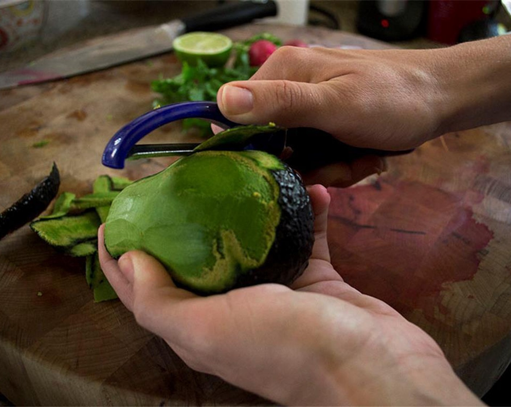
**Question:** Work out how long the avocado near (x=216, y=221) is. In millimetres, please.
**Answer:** It measures roughly 99 millimetres.

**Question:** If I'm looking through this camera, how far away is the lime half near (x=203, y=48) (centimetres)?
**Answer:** Estimated at 71.3 centimetres.

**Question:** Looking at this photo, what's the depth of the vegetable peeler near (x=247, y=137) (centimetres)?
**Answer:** Somewhere near 43.1 centimetres.

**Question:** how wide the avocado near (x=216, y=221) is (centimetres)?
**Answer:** 6.9 centimetres, roughly.

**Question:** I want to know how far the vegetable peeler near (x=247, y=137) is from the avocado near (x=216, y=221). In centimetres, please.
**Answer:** roughly 5.9 centimetres

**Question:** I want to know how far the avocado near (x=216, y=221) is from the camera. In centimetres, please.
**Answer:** 39.3 centimetres, roughly.

